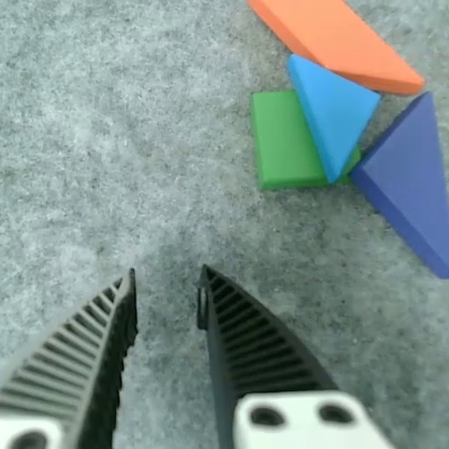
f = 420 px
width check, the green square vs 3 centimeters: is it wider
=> no
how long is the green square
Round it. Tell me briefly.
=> Around 3 centimeters, longest side.
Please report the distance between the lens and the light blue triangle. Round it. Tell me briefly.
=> 14 centimeters.
